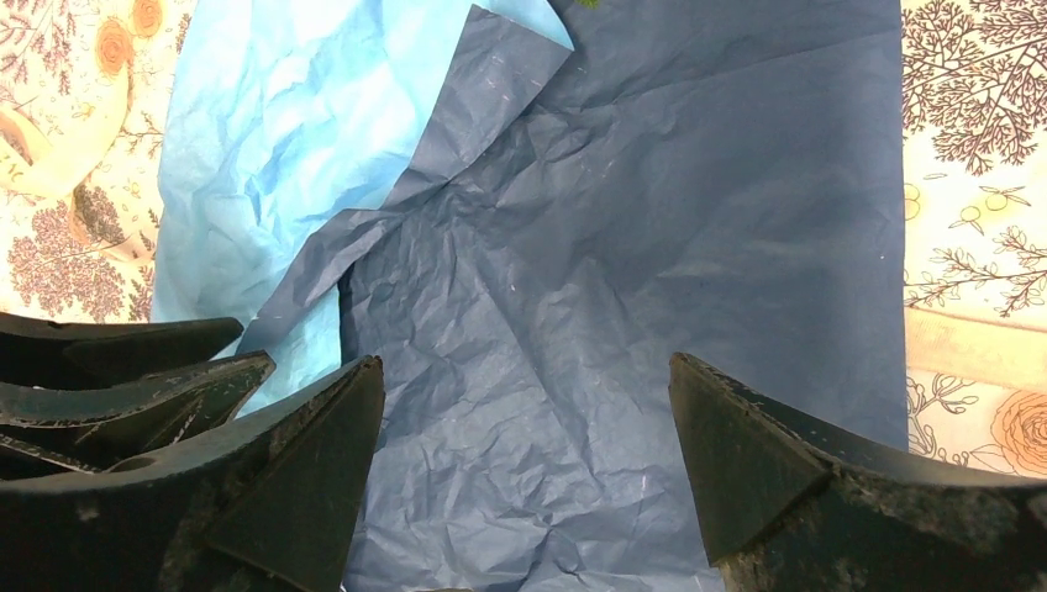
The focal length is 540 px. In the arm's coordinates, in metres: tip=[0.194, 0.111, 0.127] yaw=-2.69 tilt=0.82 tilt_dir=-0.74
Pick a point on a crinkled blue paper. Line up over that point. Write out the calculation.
Crinkled blue paper: at (310, 74)
Spot straight below the gripper: (619, 308)
Error right in the picture ≈ -0.135 m
Error up in the picture ≈ 0.111 m
Picture right, in the arm's axes = (cos(yaw), sin(yaw)) = (cos(-2.69), sin(-2.69)) = (-0.900, -0.436)
Picture up, in the arm's axes = (-sin(yaw), cos(yaw)) = (0.436, -0.900)
Move = error right · picture right + error up · picture up = -0.135 · (-0.900, -0.436) + 0.111 · (0.436, -0.900) = (0.170, -0.041) m
Target = tip + move = (0.194, 0.111) + (0.170, -0.041) = (0.364, 0.070) m
Distance to move = √(0.170² + (-0.041)²) = 0.175 m
Already lined up (within 0.02 m)? 0.175 ≥ 0.02, so no
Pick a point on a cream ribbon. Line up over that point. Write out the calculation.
Cream ribbon: at (990, 352)
Spot straight below the gripper: (619, 308)
Error right in the picture ≈ 0.149 m
Error up in the picture ≈ -0.010 m
Picture right, in the arm's axes = (cos(yaw), sin(yaw)) = (cos(-2.69), sin(-2.69)) = (-0.900, -0.436)
Picture up, in the arm's axes = (-sin(yaw), cos(yaw)) = (0.436, -0.900)
Move = error right · picture right + error up · picture up = 0.149 · (-0.900, -0.436) + (-0.010) · (0.436, -0.900) = (-0.138, -0.056) m
Target = tip + move = (0.194, 0.111) + (-0.138, -0.056) = (0.056, 0.055) m
Distance to move = √((-0.138)² + (-0.056)²) = 0.149 m
Already lined up (within 0.02 m)? 0.149 ≥ 0.02, so no
